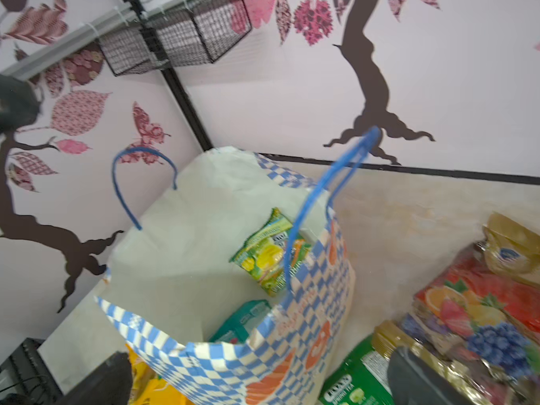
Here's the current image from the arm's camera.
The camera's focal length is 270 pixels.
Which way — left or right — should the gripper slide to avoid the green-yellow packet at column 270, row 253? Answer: Left.
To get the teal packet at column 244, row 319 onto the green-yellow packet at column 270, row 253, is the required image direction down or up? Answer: Up.
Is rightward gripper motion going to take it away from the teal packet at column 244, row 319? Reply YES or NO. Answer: YES.
